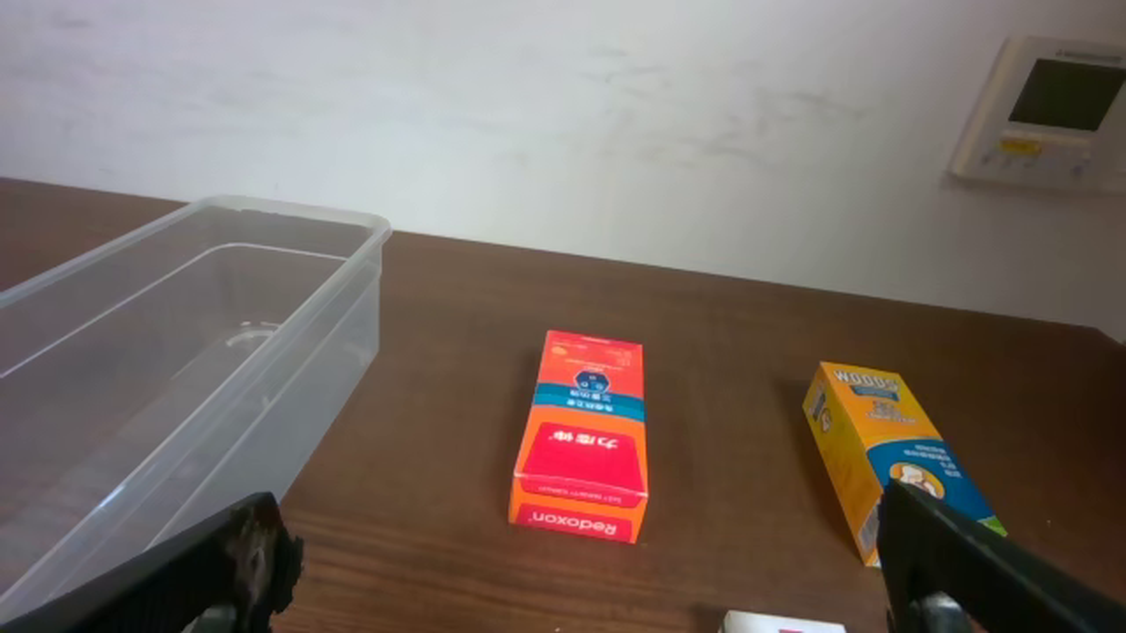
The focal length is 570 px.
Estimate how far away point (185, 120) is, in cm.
60.4
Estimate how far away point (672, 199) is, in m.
0.596
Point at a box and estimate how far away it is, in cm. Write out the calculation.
Location: (581, 477)
Edge pixels: (527, 426), (645, 445)
Span in pixels = sqrt((645 - 527)^2 + (445 - 426)^2) = 120 px
True span ≈ 6.5 cm
Distance from the camera = focal length * true span / span in pixels = 570 * 6.5 / 120 = 30.9 cm
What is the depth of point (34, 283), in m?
0.269
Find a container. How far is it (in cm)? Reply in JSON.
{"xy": [189, 343], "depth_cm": 38.5}
